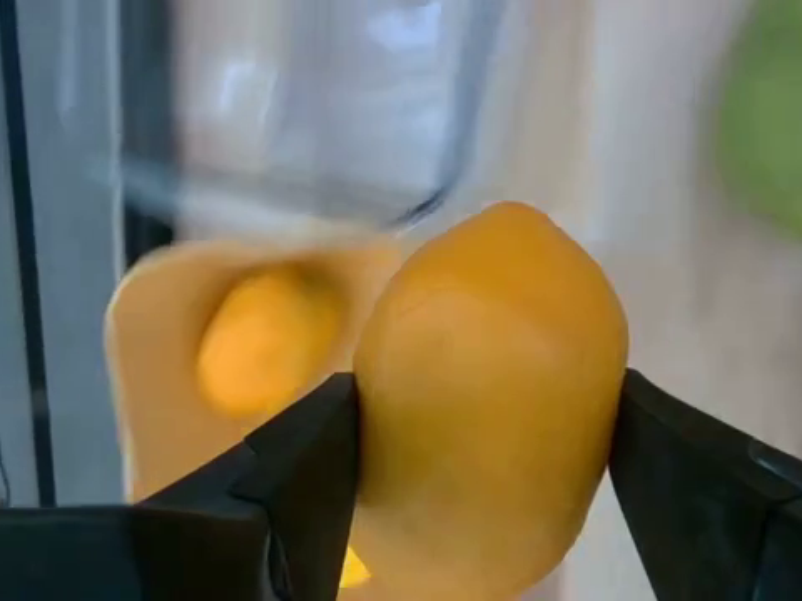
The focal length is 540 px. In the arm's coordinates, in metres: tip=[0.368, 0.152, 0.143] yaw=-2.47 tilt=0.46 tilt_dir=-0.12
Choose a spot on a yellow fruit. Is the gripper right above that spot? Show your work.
Yellow fruit: at (492, 348)
Spot straight below the gripper: (482, 399)
Error right in the picture ≈ 0.008 m
Error up in the picture ≈ 0.013 m
Picture right, in the arm's axes = (cos(yaw), sin(yaw)) = (cos(-2.47), sin(-2.47)) = (-0.783, -0.622)
Picture up, in the arm's axes = (-sin(yaw), cos(yaw)) = (0.622, -0.783)
Move = error right × picture right + error up × picture up = 0.008 × (-0.783, -0.622) + 0.013 × (0.622, -0.783) = (0.002, -0.015) m
Target = tip + move = (0.368, 0.152) + (0.002, -0.015) = (0.370, 0.137) m
Length of the move = √(0.002² + (-0.015)²) = 0.015 m
Lined up (within 0.02 m)? 0.015 < 0.02, so yes
